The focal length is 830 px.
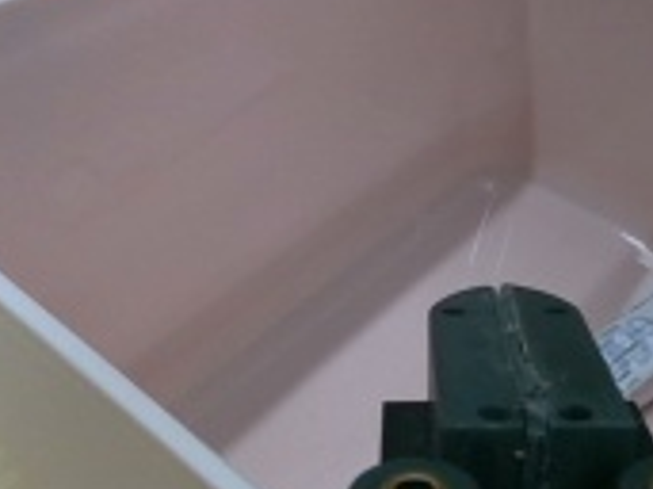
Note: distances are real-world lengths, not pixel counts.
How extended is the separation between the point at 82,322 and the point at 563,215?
0.598 feet

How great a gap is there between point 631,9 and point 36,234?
0.184 metres

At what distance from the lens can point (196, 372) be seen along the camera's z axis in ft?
0.787

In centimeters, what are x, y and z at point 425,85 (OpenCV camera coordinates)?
(3.2, -5.0, 26.3)

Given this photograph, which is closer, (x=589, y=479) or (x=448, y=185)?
(x=589, y=479)

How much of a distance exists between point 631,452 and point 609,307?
0.208 meters

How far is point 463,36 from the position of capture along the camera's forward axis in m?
0.265

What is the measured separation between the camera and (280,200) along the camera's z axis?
0.770 feet

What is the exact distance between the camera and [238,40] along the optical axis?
0.649ft

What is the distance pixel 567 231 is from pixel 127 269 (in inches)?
6.57

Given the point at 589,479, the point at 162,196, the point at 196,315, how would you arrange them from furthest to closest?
the point at 196,315 > the point at 162,196 > the point at 589,479

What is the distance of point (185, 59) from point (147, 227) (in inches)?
1.58

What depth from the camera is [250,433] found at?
0.236 meters

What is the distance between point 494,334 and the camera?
0.328 feet

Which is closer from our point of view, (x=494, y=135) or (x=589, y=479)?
(x=589, y=479)

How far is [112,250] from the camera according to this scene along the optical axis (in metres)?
0.197

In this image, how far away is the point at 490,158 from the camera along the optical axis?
0.307 m

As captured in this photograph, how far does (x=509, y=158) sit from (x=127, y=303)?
16.2 centimetres

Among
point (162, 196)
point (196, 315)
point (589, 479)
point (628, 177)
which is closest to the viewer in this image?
point (589, 479)

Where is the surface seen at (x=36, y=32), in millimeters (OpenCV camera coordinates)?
(-52, -38, 161)

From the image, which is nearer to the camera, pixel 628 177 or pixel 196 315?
pixel 196 315

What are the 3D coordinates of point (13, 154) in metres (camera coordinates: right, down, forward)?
(-0.059, -0.017, 0.168)

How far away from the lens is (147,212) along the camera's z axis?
200 millimetres
